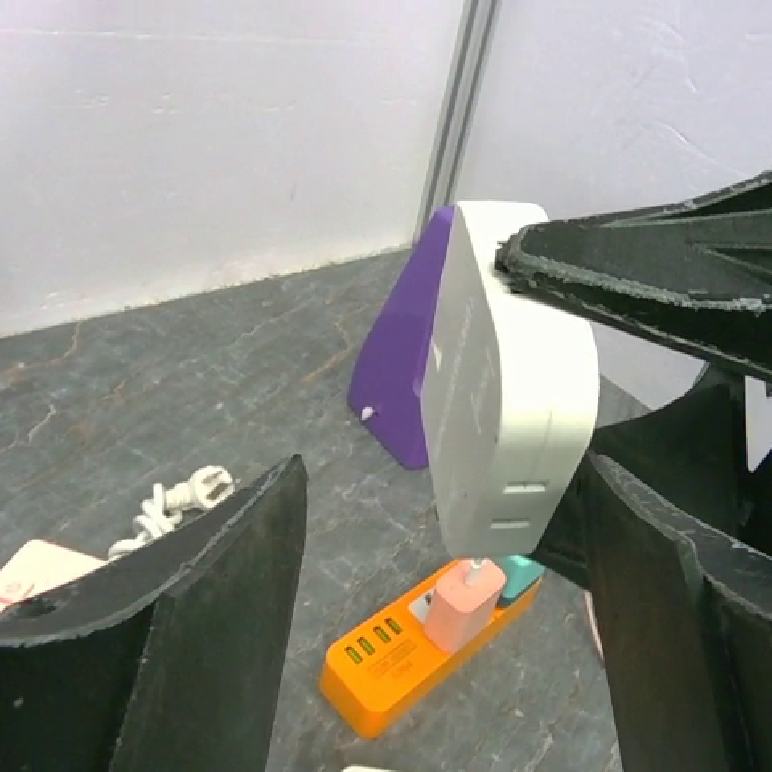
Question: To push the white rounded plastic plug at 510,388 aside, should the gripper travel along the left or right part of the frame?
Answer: right

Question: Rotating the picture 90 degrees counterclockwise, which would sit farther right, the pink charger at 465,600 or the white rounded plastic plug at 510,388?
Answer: the pink charger

